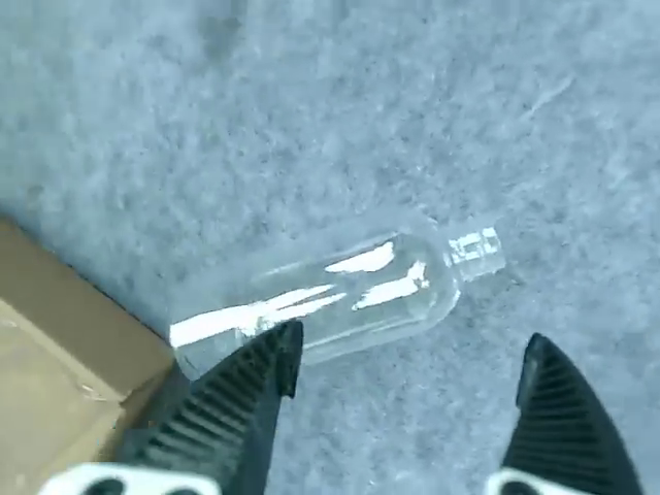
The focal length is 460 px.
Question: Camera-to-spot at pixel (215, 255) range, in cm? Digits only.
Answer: 18.5

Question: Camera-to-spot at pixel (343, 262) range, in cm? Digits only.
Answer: 17.5

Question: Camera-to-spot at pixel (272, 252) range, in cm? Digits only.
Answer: 18.0

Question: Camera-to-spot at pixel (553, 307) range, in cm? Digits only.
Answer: 16.4

